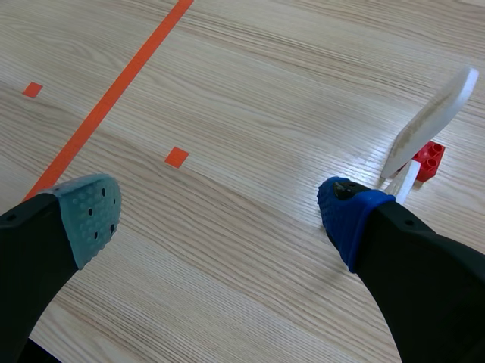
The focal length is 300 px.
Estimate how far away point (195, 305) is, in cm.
26.4
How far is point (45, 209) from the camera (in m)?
0.081
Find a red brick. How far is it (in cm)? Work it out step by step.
Position in the image: (428, 159)
Opposite edges: (418, 181), (433, 142)
Span in pixels = sqrt((433 - 418)^2 + (181 - 142)^2) = 42 px
Actual span: about 3.9 cm
Distance = focal length * actual span / span in pixels = 300 * 3.9 / 42 = 27.9 cm
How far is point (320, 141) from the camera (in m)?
0.310
